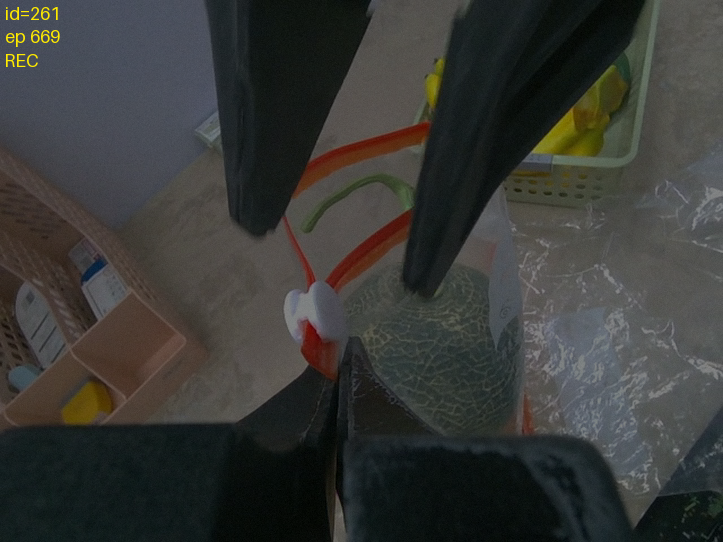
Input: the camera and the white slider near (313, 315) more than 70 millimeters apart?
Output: Yes
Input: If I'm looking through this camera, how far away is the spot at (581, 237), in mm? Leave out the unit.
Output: 428
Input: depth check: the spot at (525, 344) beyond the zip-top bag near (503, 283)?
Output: Yes
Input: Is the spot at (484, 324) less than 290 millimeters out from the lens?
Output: Yes
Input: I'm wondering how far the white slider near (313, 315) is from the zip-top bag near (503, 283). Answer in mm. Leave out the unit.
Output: 136
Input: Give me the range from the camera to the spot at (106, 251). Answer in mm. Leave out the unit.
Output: 514
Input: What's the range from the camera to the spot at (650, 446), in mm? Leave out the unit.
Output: 330
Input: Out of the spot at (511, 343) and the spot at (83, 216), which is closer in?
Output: spot at (511, 343)
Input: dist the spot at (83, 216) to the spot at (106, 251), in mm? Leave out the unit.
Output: 104
